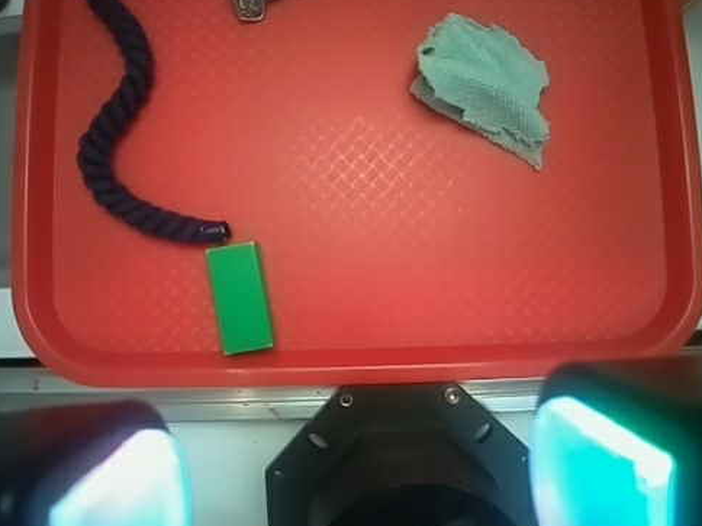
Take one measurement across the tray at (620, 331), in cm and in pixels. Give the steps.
Physical size ≈ 41.2 cm
Edges: (16, 148), (696, 148)
Apparent size = 696 − 16 = 680 px
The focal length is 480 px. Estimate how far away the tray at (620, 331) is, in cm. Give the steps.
Depth = focal length × physical size ÷ apparent size = 480 × 41.2 ÷ 680 = 29.1 cm
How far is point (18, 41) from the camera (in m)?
0.294
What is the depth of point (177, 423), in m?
0.277
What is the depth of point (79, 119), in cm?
28.5
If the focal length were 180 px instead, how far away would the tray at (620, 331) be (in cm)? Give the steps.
Depth = focal length × physical size ÷ apparent size = 180 × 41.2 ÷ 680 = 10.9 cm
